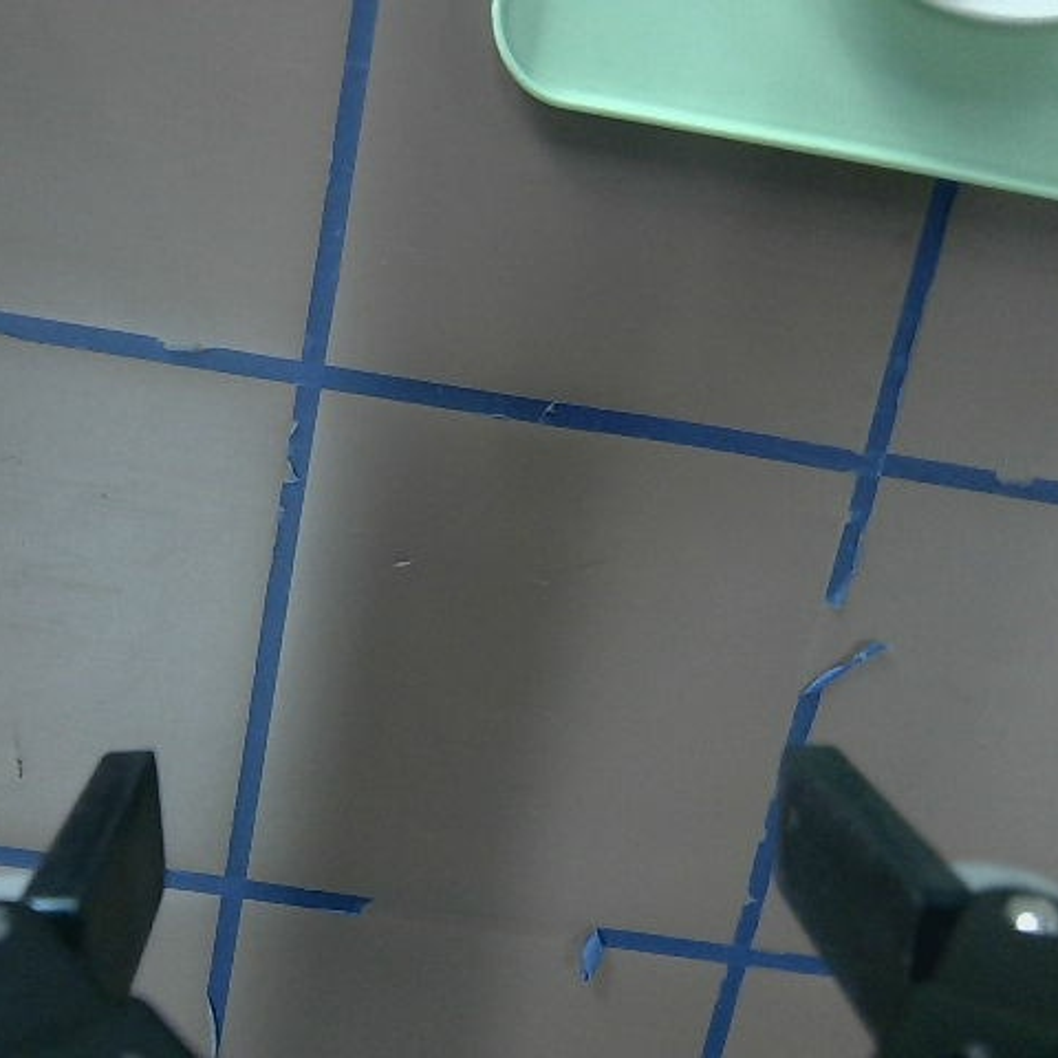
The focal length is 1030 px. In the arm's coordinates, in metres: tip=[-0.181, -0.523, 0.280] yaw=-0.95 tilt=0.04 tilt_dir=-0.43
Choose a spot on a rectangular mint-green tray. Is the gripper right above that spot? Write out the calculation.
Rectangular mint-green tray: pixel (911, 87)
Going straight down, the gripper lands at: (413, 495)
Error right in the picture: about 0.193 m
Error up in the picture: about 0.157 m
Picture right, in the arm's axes = (cos(yaw), sin(yaw)) = (cos(-0.95), sin(-0.95)) = (0.582, -0.813)
Picture up, in the arm's axes = (-sin(yaw), cos(yaw)) = (0.813, 0.582)
Move = error right * picture right + error up * picture up = 0.193 * (0.582, -0.813) + 0.157 * (0.813, 0.582) = (0.240, -0.066) m
Goal = tip + move = (-0.181, -0.523) + (0.240, -0.066) = (0.059, -0.589) m
Distance to move = sqrt(0.240^2 + (-0.066)^2) = 0.249 m
Lined up (within 0.02 m)? 0.249 >= 0.02, so no
